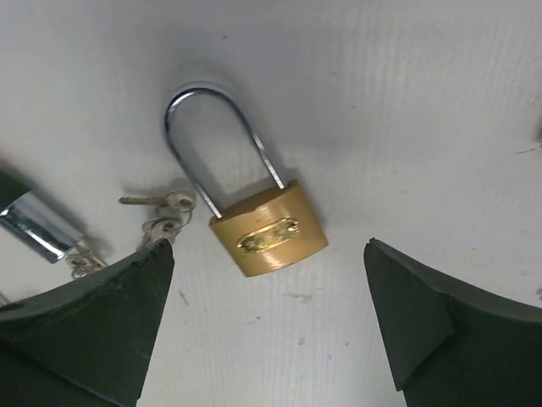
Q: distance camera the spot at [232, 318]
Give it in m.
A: 0.247
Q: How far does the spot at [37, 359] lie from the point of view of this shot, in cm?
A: 6.3
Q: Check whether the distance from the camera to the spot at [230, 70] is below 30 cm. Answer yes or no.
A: yes
